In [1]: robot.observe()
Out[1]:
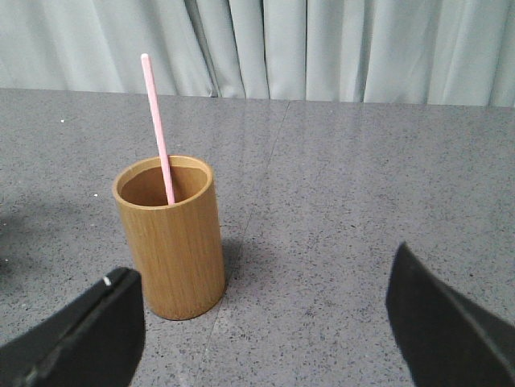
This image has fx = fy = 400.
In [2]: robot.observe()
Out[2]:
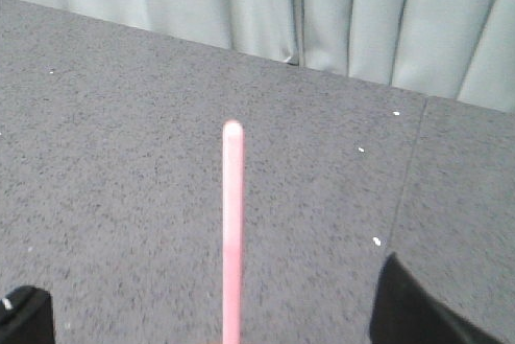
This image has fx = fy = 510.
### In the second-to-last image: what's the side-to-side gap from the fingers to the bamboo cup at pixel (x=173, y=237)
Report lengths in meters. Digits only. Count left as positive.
0.069

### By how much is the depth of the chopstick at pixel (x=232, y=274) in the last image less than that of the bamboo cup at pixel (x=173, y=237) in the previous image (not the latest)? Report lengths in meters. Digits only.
0.118

